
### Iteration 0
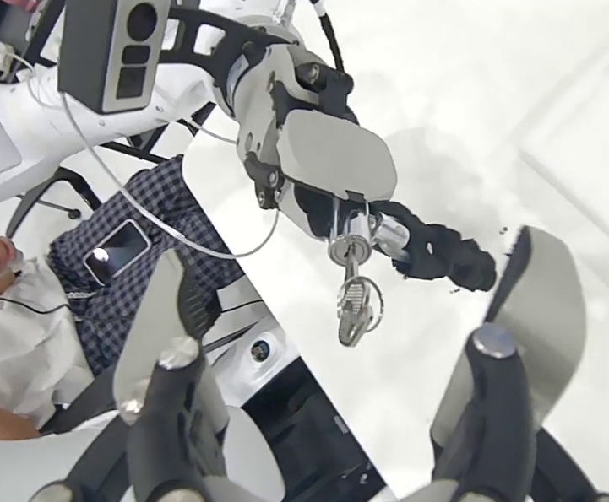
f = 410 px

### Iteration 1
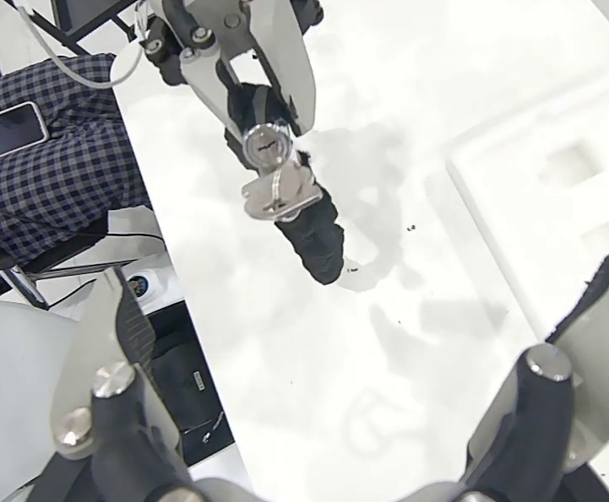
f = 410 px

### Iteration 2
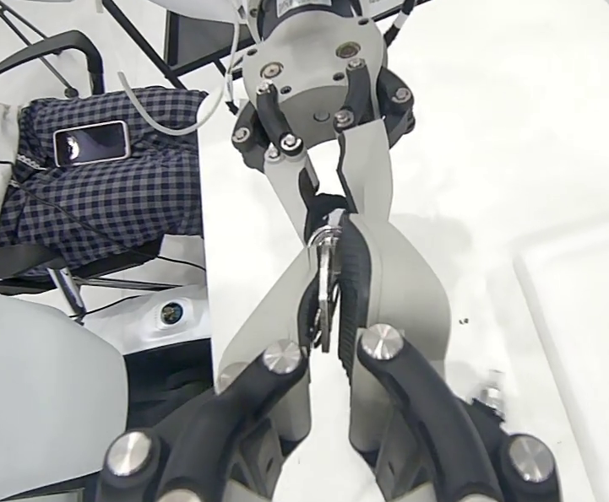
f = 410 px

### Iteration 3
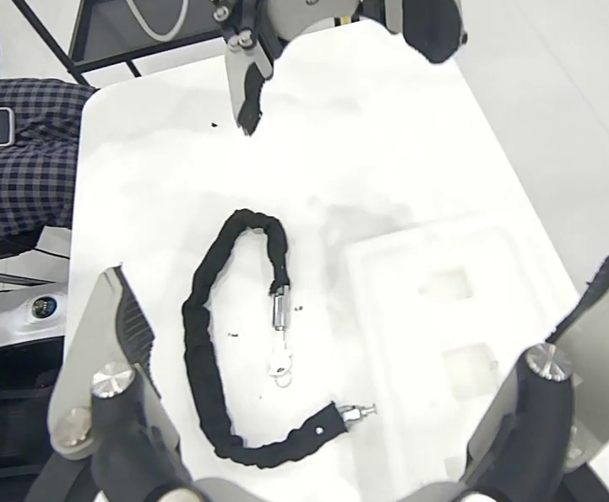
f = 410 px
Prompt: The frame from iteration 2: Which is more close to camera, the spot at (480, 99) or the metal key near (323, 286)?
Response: Closer: the metal key near (323, 286)

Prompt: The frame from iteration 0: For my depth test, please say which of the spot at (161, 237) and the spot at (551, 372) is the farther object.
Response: The spot at (161, 237) is further away.

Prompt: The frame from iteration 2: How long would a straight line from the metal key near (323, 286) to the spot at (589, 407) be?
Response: I'd say 33 centimeters.

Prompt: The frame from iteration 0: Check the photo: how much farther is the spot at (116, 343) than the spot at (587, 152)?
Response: Around 50 centimeters, I think.

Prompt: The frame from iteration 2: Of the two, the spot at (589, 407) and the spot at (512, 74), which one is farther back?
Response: That would be the spot at (512, 74).

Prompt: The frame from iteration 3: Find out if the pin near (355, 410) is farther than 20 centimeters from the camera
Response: Yep

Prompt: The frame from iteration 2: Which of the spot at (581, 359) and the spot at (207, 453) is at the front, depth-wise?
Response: The spot at (207, 453) is closer to the camera.

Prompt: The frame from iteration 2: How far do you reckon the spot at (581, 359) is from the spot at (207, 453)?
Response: ~36 centimeters

